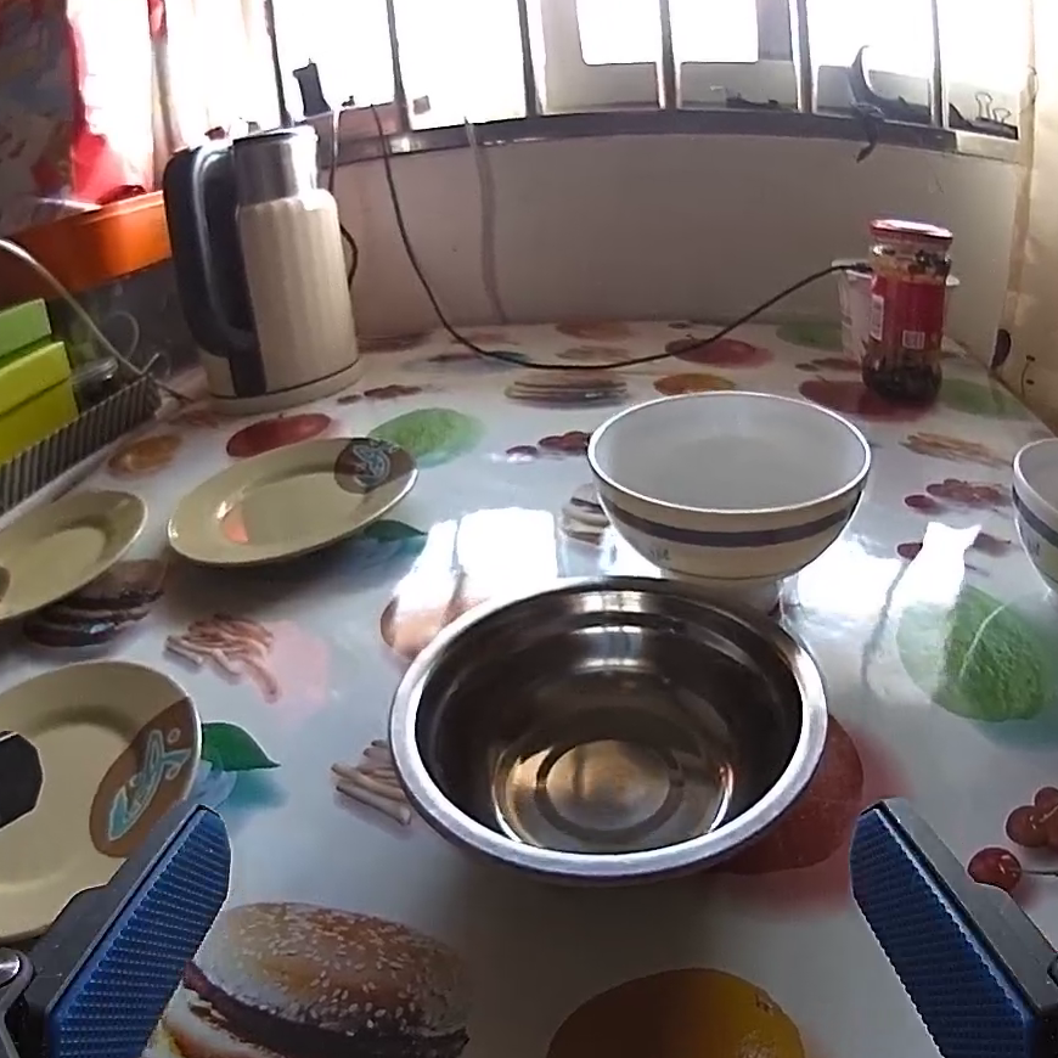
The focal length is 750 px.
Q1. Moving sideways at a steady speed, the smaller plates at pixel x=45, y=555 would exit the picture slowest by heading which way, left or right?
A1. right

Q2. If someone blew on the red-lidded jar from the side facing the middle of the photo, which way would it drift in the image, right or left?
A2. right

